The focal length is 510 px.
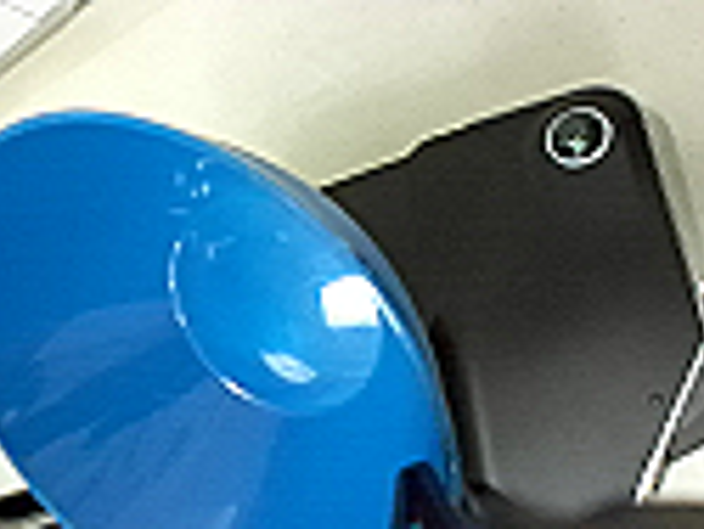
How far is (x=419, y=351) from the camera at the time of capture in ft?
0.392

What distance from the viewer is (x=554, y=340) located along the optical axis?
0.437 metres

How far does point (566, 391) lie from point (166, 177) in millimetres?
379

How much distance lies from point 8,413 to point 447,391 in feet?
1.200

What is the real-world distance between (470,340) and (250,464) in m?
0.316

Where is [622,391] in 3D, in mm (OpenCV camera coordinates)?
(216, 102, 404)

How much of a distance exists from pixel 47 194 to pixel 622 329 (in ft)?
1.342

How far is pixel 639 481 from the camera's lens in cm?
38.7

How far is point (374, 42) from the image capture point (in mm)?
902

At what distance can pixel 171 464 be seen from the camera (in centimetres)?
19.3

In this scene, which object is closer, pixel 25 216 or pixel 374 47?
pixel 25 216

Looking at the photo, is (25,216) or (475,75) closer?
(25,216)

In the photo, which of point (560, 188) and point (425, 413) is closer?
point (425, 413)

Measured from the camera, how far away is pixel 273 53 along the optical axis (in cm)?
102.1

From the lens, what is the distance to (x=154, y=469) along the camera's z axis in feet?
0.628

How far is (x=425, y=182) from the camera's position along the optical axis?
52.1 cm

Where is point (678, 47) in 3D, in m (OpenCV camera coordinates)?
(0.432, -0.288, 0.666)

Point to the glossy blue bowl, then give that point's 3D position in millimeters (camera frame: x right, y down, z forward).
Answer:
[183, 340], at (-68, 31, 205)
